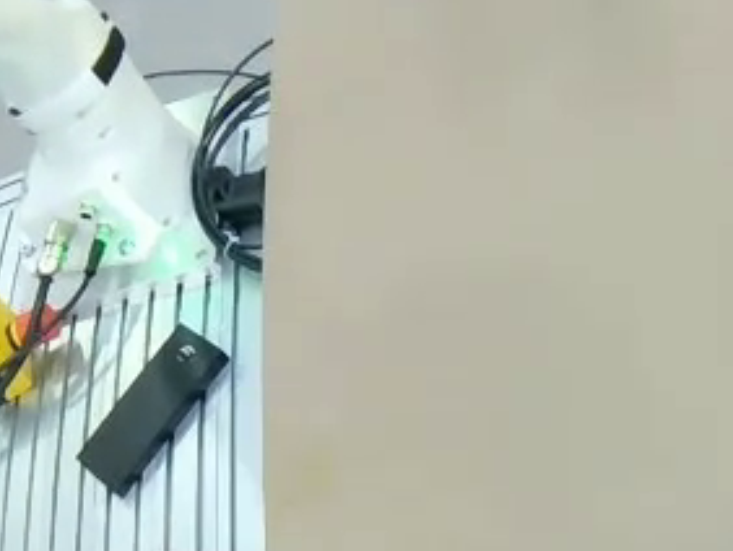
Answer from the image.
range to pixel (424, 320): 0.567 m
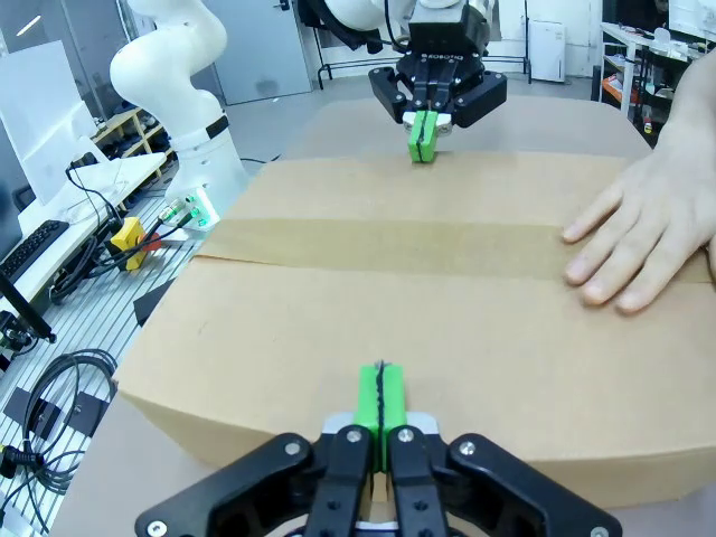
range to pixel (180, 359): 0.200 m
